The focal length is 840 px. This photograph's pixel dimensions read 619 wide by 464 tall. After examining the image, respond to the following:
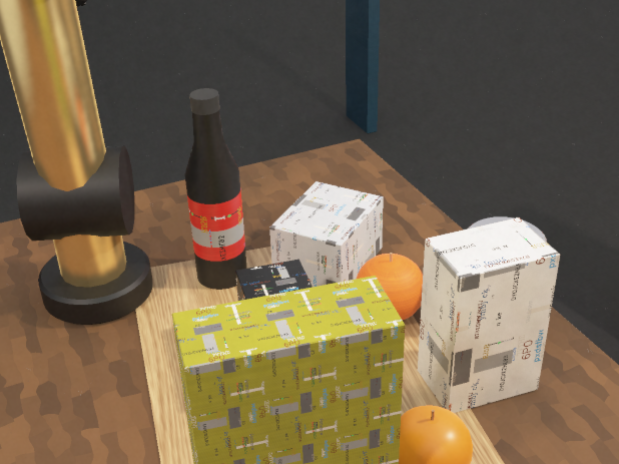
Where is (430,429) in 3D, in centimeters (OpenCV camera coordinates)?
(9.9, 16.2, 69.4)

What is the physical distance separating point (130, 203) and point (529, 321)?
43.9cm

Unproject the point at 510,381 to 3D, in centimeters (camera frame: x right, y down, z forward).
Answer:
(19.0, 14.1, 80.1)

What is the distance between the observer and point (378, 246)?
1.020m

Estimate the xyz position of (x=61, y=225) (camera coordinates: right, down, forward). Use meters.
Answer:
(-0.259, -0.006, 0.867)

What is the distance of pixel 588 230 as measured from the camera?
8.659 ft

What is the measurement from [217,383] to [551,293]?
13.41 inches

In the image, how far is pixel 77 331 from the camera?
3.003ft

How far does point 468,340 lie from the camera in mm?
752

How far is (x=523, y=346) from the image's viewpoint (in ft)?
2.564

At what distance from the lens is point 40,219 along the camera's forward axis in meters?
0.859

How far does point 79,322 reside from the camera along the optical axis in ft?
3.004

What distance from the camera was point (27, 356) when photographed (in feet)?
2.893

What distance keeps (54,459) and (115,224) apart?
0.245 meters

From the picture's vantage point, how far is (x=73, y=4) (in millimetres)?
766
